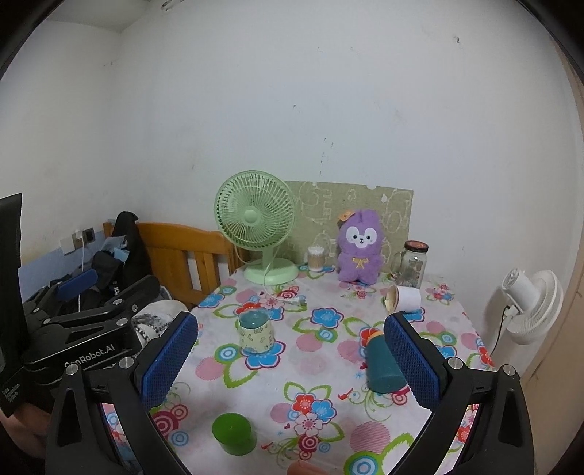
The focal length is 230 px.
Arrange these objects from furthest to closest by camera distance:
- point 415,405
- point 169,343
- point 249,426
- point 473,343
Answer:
point 473,343, point 415,405, point 249,426, point 169,343

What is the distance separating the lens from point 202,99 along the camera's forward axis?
26.51 inches

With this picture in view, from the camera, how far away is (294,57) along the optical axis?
0.552m

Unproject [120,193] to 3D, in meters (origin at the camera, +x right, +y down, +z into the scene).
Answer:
(-0.912, -0.302, 0.924)

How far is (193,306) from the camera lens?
969mm

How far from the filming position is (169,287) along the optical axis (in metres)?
0.976

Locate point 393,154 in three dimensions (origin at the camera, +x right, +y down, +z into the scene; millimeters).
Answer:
(317, -294, 599)

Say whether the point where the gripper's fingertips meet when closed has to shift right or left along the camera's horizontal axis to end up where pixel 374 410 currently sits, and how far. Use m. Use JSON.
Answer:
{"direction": "right", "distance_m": 0.127}

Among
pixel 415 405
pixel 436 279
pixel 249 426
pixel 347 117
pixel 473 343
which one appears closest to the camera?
pixel 249 426

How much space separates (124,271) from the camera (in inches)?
30.25

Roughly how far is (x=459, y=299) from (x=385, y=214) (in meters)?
0.458

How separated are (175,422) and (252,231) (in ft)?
1.521

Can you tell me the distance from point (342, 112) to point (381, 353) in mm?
656

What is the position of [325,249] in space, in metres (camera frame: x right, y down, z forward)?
(0.119, 0.000, 0.756)

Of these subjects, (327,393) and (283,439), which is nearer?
(283,439)

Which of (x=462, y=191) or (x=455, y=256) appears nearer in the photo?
(x=462, y=191)

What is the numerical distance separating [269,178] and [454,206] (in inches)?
23.48

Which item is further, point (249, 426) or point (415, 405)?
point (415, 405)

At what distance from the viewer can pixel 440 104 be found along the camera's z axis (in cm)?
49.1

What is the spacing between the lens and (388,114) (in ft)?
1.833

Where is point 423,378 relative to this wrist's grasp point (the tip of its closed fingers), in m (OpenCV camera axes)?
(0.049, 0.012, -0.065)

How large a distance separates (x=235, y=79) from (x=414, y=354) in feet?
2.913

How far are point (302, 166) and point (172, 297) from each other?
33.76 inches

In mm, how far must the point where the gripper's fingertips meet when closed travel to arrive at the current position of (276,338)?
339

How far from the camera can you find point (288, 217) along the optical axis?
566mm

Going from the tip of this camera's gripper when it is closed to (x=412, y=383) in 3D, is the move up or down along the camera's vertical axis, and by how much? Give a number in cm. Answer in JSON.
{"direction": "down", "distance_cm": 1.8}

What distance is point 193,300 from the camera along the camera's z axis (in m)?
0.957
